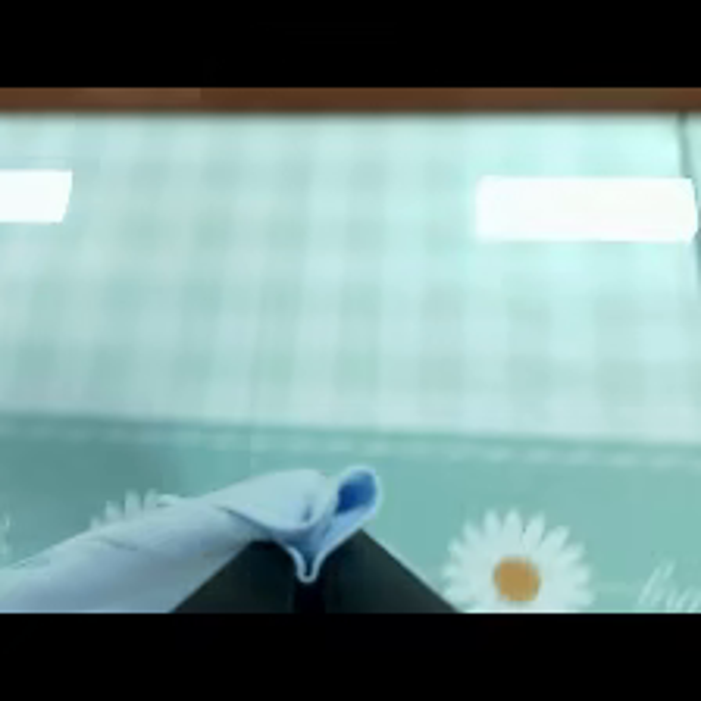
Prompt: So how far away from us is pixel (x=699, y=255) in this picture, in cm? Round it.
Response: 60 cm.

